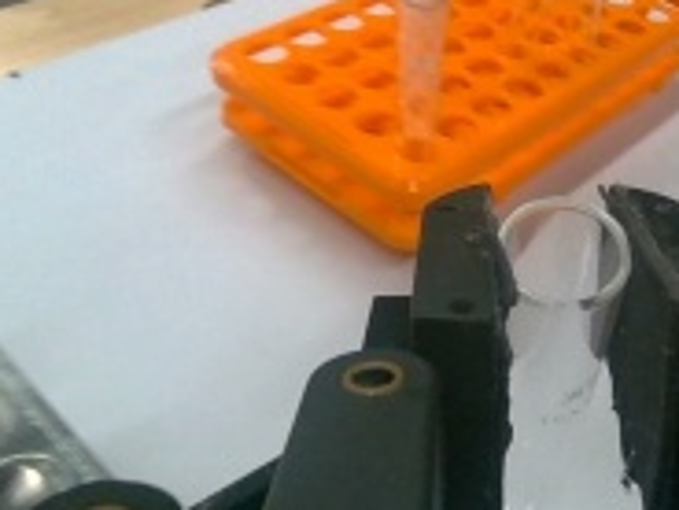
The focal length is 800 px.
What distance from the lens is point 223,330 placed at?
0.303 m

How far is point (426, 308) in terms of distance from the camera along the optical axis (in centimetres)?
8.2

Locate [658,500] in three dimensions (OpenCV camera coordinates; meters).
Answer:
(0.035, 0.027, 0.083)

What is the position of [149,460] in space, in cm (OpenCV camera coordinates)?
(-5.8, 6.4, 26.4)

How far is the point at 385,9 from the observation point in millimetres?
401

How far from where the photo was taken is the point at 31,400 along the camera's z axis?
0.193 meters

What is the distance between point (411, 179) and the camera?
0.966 ft

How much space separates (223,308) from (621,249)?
0.759 feet

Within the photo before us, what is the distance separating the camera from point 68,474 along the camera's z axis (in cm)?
17.9

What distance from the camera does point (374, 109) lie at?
323 mm

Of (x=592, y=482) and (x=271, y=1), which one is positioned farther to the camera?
(x=271, y=1)

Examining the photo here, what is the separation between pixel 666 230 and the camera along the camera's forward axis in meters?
0.091

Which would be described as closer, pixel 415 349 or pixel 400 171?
pixel 415 349

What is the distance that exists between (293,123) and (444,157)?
0.209 ft

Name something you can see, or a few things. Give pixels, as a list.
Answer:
- clear test tube (555, 286)

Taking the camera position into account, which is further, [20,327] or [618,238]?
[20,327]

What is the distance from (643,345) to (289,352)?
218 millimetres

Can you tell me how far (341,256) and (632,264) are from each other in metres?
0.242
